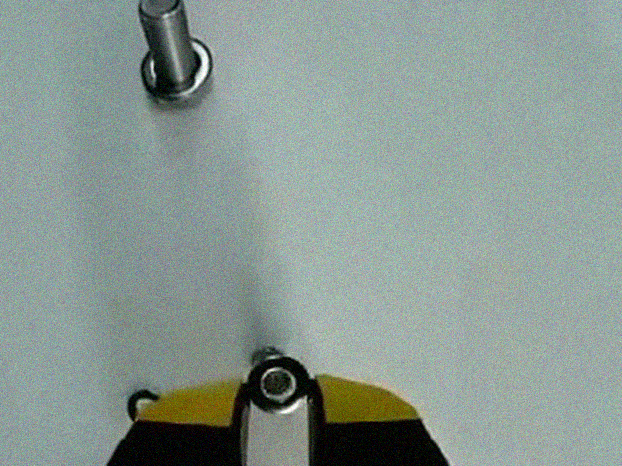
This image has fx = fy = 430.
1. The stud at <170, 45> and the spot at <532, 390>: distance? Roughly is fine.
10 inches
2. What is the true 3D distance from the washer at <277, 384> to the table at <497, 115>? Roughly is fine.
8 inches
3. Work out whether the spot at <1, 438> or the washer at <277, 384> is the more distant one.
the spot at <1, 438>
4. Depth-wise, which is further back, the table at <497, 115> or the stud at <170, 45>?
the table
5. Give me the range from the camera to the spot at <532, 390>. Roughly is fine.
8 inches
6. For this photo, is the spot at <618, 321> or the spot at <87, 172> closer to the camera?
the spot at <87, 172>
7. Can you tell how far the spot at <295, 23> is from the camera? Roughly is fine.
9 inches
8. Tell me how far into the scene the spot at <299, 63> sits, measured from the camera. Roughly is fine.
9 inches
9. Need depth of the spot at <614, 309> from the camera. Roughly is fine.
9 inches
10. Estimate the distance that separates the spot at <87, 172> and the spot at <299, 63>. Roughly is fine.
5 inches
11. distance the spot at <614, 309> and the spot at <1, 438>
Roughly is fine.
14 inches
